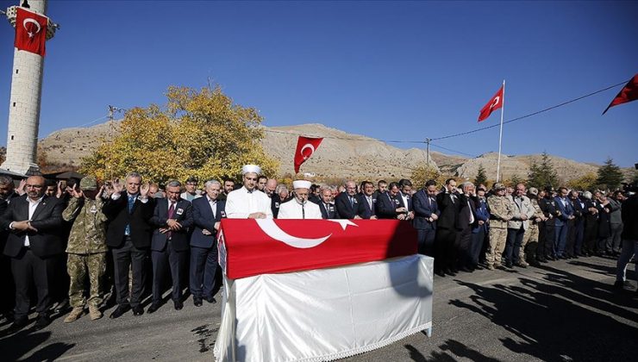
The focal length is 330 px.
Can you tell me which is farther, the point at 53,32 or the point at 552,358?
the point at 53,32

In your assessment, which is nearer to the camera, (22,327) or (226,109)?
(22,327)

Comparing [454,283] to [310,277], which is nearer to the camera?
[310,277]

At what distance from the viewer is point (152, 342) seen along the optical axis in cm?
405

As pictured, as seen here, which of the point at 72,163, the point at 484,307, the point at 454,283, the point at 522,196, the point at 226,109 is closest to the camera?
the point at 484,307

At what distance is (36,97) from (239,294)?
3156cm

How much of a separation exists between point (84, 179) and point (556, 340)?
22.3 ft

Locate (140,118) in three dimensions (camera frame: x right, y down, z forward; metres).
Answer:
(-13.32, -4.68, 24.42)

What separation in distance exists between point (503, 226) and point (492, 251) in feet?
2.28

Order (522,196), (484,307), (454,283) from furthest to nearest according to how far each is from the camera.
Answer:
(522,196) > (454,283) > (484,307)

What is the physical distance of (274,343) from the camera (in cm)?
301

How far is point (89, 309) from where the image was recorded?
4.95m

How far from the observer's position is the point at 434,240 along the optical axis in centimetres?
803

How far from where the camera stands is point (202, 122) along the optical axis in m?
23.9

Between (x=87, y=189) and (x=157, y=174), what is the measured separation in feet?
59.8

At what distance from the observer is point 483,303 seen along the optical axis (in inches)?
219

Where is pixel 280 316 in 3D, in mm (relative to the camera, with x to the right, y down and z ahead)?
(-362, 1281, 3080)

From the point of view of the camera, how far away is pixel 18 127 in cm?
2459

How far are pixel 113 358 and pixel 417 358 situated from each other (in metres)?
3.41

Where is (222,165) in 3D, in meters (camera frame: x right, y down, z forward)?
(-6.93, -1.08, 23.34)

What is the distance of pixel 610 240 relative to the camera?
37.1 ft

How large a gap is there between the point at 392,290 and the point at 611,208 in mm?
11585

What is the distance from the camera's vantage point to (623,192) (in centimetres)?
1111
